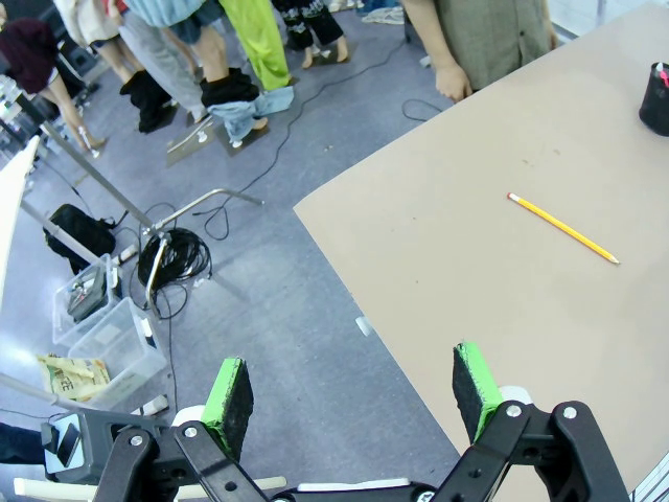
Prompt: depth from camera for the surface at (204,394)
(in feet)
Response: roughly 4.8 feet

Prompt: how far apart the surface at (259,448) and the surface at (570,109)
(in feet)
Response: roughly 4.6 feet

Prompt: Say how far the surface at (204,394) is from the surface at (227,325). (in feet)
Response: roughly 1.1 feet

